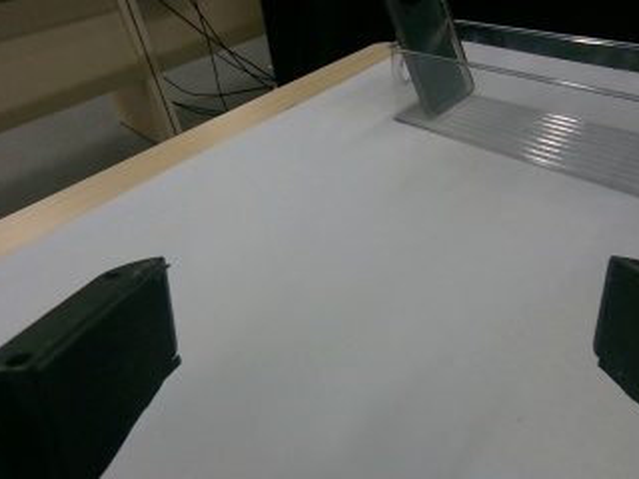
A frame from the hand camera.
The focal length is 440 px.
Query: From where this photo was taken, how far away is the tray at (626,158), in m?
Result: 0.327 m
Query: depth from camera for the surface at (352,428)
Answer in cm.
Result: 21.4 cm
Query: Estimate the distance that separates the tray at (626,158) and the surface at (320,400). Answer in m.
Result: 0.302 m
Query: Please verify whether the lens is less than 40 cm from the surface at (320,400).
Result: Yes
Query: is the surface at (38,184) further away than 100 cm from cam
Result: Yes
